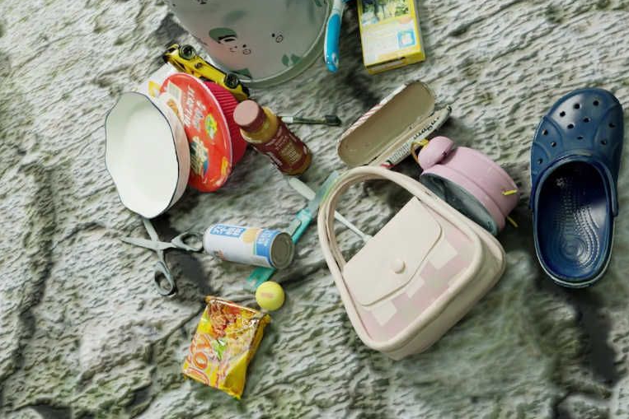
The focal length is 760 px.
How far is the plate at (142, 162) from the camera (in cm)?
122.0
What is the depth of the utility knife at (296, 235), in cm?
109.8
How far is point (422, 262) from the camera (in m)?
0.915
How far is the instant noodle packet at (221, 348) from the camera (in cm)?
106.9
